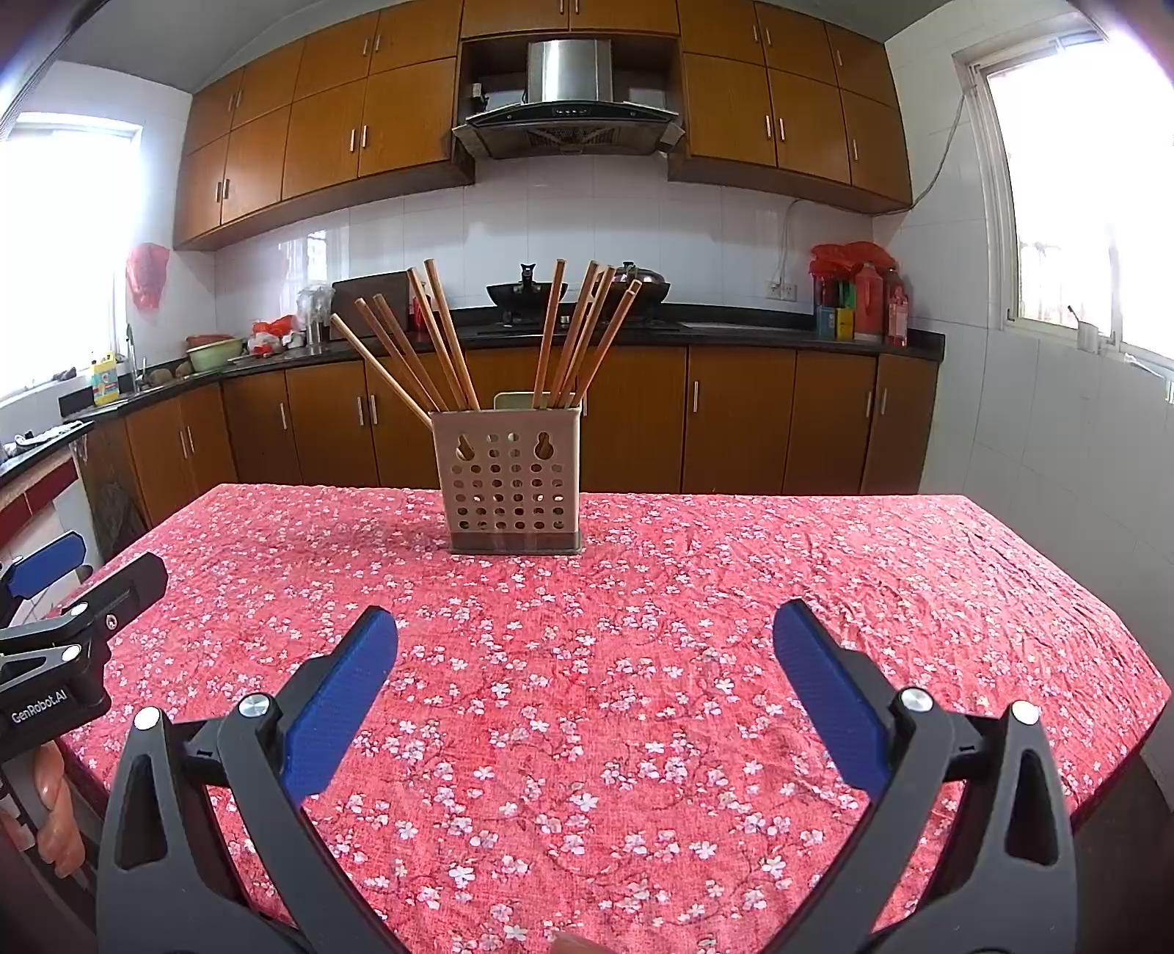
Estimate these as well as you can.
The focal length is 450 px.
- depth of the beige perforated utensil holder
A rough figure will do.
- 15 inches
- I need the width of the beige perforated utensil holder. A rough figure will do.
- 5 inches
- Report the depth value at the chopstick at pixel (344, 332). A rough figure will do.
- 13 inches
